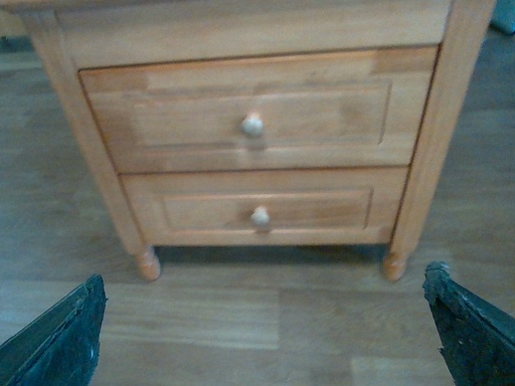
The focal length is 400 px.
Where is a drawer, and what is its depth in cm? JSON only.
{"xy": [307, 206], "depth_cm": 53.7}
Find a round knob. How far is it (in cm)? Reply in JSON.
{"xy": [252, 123], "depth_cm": 43.7}
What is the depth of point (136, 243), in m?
0.63
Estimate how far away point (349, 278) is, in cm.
66.0
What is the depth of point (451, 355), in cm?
9.0
